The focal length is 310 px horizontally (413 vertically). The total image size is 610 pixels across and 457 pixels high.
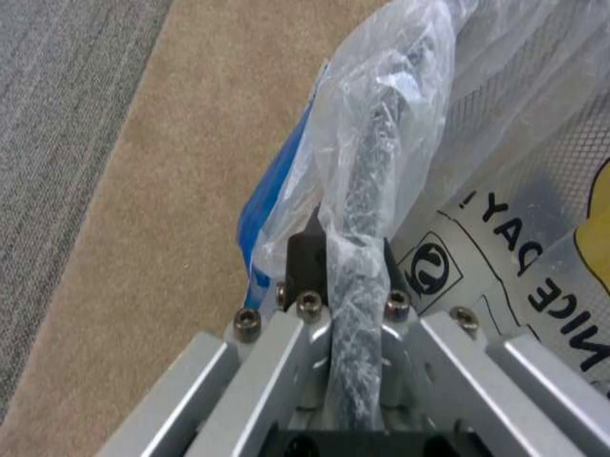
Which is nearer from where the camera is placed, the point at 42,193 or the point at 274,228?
the point at 274,228

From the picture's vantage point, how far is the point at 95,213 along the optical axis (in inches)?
15.91

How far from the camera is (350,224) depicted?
0.109 metres

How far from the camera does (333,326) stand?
100mm

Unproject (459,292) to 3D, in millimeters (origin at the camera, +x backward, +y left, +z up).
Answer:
(-248, -121, -36)

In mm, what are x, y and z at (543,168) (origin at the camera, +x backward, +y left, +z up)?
(-190, -145, 29)

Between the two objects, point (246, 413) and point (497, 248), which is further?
point (497, 248)

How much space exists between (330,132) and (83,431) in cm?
37.2

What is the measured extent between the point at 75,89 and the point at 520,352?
0.598 m

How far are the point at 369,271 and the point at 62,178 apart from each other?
48.5cm

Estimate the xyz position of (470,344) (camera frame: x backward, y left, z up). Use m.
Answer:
(-0.077, -0.041, -0.021)

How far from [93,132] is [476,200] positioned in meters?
0.498

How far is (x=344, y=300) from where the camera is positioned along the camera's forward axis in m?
0.101

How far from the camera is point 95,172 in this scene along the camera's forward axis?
43.0 cm

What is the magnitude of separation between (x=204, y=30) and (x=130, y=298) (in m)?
0.350

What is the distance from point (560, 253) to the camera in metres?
0.195

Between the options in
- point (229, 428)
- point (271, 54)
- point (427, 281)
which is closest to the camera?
point (229, 428)

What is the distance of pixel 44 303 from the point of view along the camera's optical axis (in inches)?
14.53

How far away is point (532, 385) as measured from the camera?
0.072m

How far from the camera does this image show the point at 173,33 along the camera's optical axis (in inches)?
20.25

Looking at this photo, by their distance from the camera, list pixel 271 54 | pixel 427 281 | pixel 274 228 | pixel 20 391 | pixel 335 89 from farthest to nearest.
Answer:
pixel 271 54 → pixel 20 391 → pixel 427 281 → pixel 274 228 → pixel 335 89

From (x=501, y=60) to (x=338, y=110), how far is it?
10.7 centimetres

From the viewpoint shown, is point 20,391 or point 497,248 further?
point 20,391
